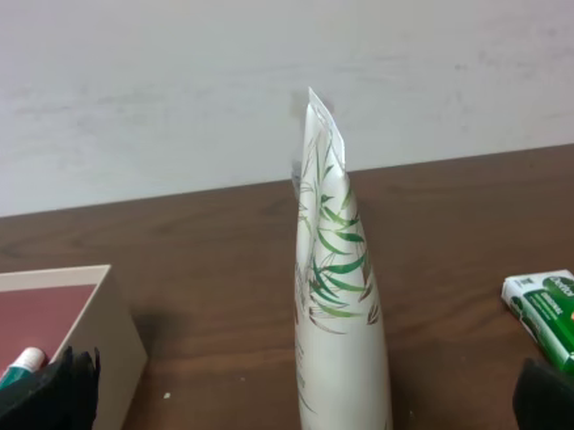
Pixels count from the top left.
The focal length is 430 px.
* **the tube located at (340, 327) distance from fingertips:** 3.1 in
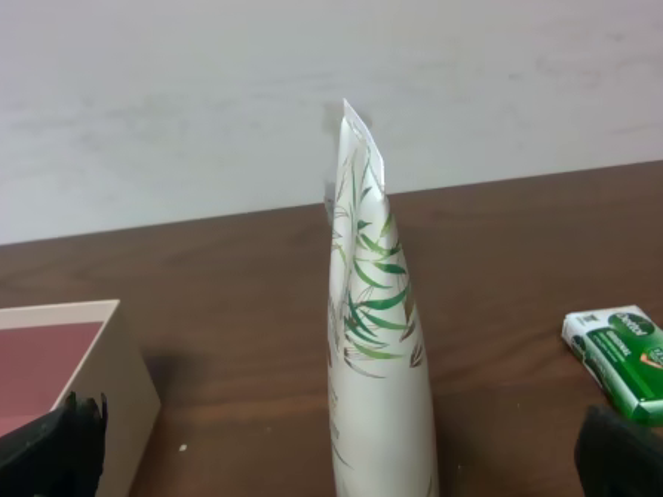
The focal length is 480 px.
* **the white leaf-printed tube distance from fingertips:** 3.0 in
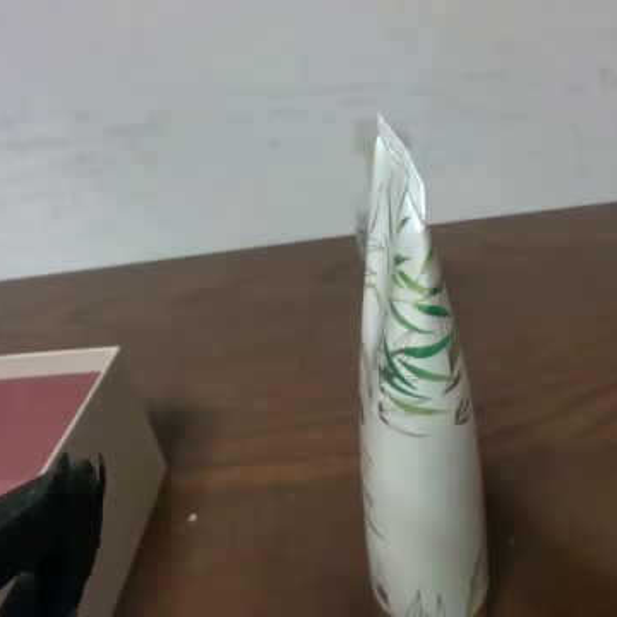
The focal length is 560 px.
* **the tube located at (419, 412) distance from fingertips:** 3.0 in
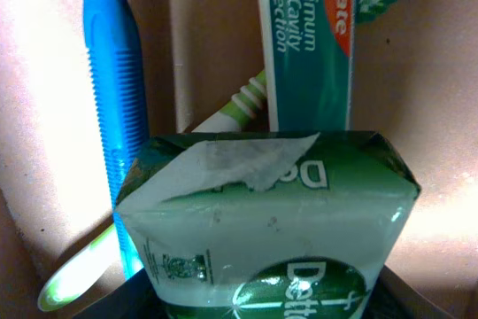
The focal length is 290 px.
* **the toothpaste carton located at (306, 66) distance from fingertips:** 2.5 in
